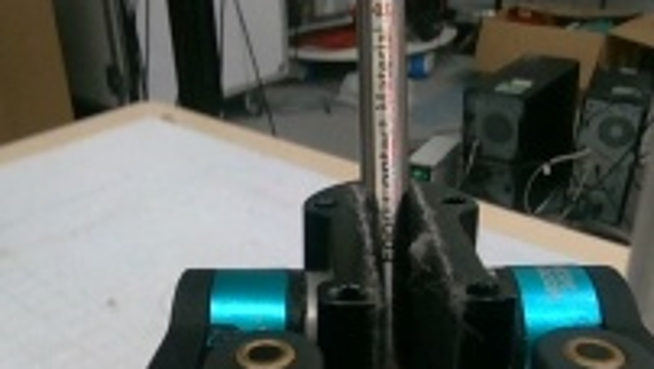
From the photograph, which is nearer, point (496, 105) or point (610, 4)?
point (496, 105)

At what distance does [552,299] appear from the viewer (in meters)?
0.083

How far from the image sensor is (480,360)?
7.9 cm

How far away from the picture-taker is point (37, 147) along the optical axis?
0.748m

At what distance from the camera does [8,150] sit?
2.441ft

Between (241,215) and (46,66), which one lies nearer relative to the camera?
(241,215)

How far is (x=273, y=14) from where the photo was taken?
274.3 cm

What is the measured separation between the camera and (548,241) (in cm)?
52.3

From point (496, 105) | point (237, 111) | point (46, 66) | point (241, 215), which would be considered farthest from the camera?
point (237, 111)

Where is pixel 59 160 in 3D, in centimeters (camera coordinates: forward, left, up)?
(71.2, 27.2, 2.4)

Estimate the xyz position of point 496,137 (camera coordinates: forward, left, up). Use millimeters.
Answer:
(1828, -436, 119)

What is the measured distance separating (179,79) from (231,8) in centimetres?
99.1

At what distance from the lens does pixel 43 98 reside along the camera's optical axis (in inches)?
80.66

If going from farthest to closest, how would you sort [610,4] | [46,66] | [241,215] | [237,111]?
[610,4], [237,111], [46,66], [241,215]

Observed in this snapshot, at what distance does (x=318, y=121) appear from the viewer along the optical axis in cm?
261.7

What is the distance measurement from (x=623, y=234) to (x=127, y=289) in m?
1.547

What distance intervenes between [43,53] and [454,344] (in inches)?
84.42

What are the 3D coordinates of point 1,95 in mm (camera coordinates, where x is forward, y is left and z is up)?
(1950, 908, 248)

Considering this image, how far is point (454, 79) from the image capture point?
2.927 meters

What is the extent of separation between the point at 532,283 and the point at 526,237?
465mm

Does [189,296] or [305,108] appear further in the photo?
[305,108]

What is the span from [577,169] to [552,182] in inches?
3.06

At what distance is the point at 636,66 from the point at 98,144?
1955 mm
